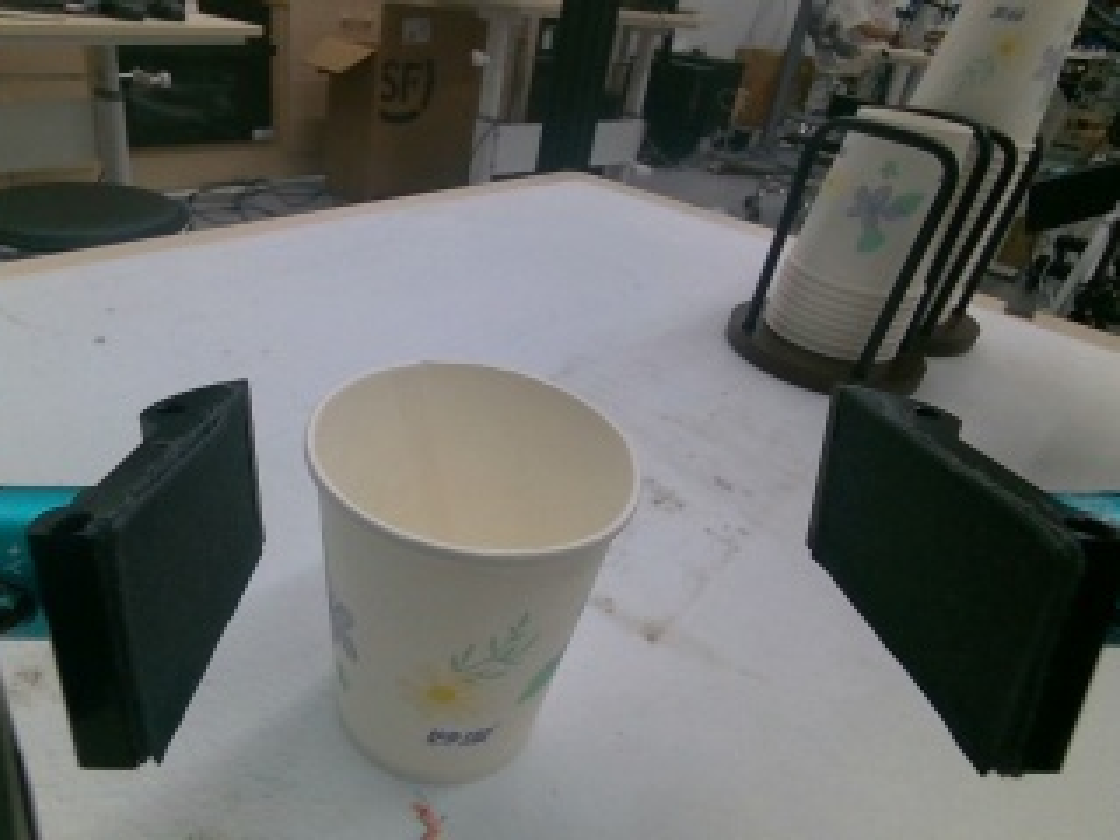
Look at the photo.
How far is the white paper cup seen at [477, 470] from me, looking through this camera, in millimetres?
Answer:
Approx. 198 mm.
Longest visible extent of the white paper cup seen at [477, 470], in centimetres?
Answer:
Approx. 9.7 cm.
